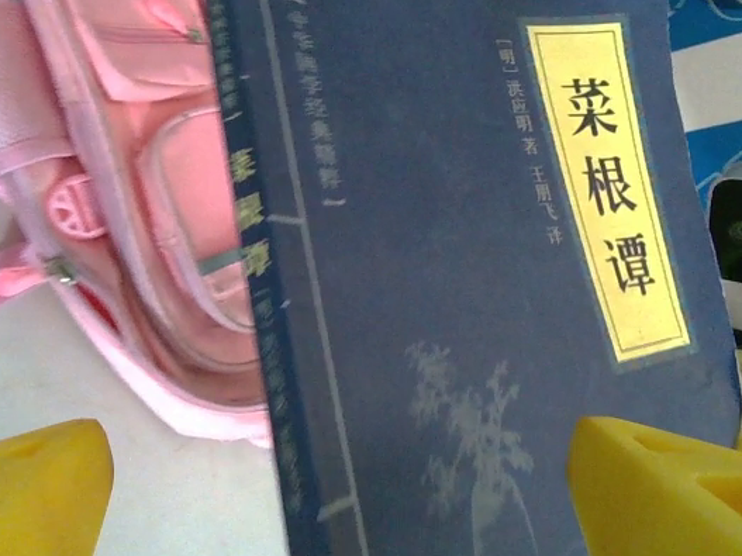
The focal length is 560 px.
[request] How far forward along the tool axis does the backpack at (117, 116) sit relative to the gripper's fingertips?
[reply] roughly 23.1cm
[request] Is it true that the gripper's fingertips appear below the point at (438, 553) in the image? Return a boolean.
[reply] false
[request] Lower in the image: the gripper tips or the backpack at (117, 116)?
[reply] the gripper tips
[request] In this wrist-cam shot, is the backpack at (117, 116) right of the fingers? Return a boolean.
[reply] false
